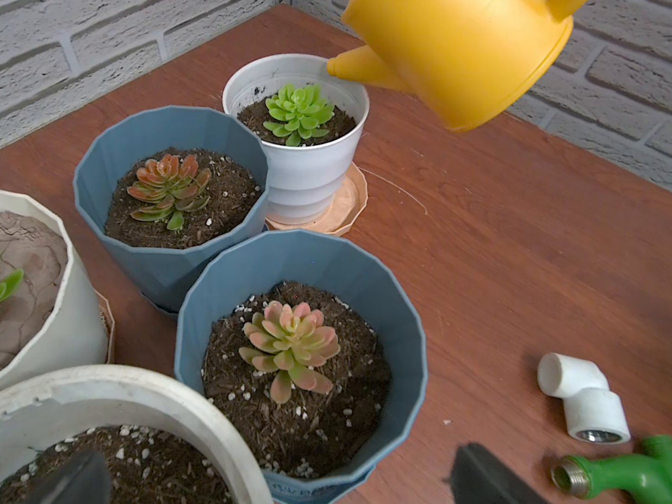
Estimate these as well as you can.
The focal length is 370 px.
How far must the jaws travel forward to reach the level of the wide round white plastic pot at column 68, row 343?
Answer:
Approximately 0.108 metres.
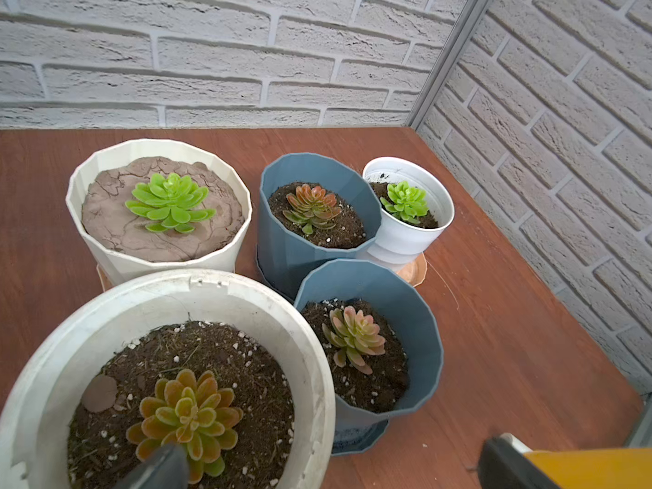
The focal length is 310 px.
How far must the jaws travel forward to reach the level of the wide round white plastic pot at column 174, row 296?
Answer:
Approximately 0.126 metres.
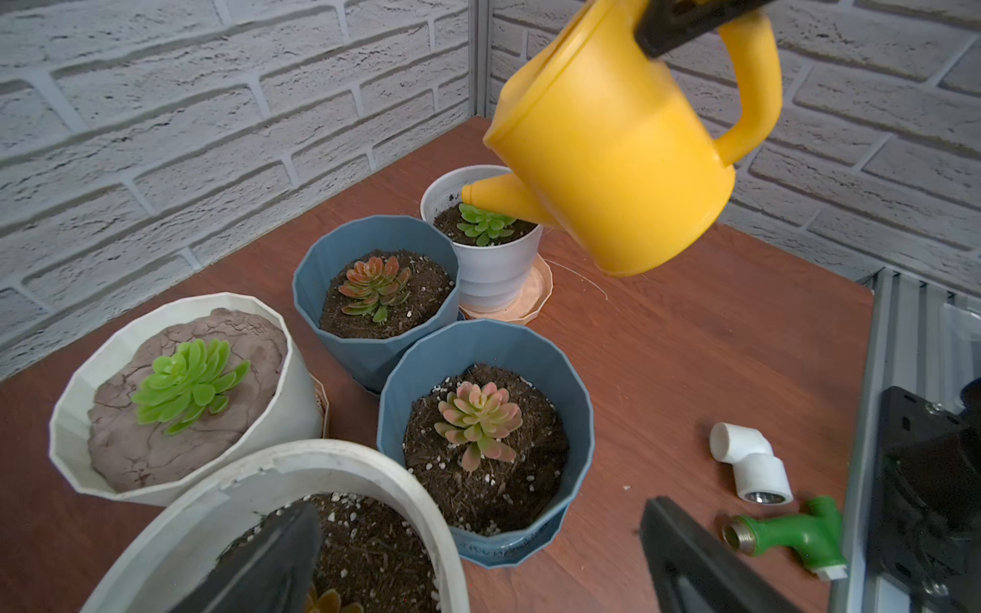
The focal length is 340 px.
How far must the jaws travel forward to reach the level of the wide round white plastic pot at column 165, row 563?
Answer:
Approximately 0.036 metres.
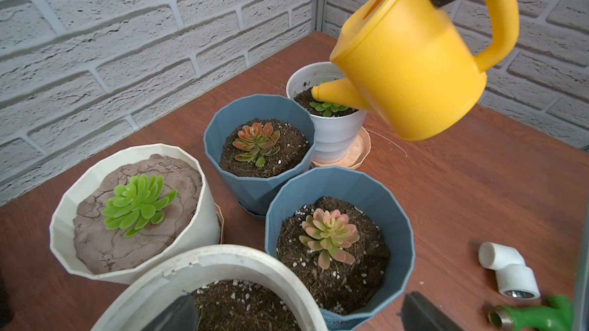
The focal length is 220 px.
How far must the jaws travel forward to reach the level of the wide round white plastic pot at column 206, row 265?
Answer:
Approximately 0.066 metres.
